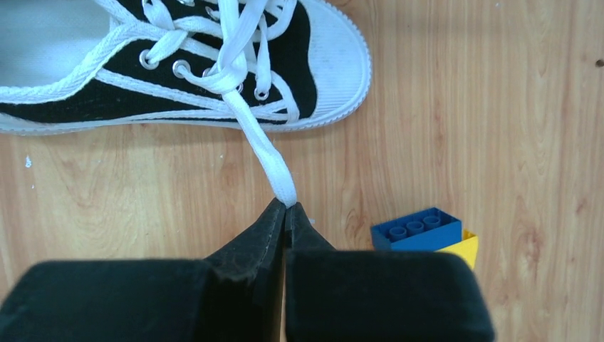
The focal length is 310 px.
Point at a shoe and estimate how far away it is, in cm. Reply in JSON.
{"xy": [254, 65], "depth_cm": 16.5}
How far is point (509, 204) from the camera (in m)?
0.292
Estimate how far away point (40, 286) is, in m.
0.032
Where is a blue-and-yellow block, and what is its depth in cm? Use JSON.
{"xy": [427, 231], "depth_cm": 24.8}
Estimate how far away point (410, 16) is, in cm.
24.6
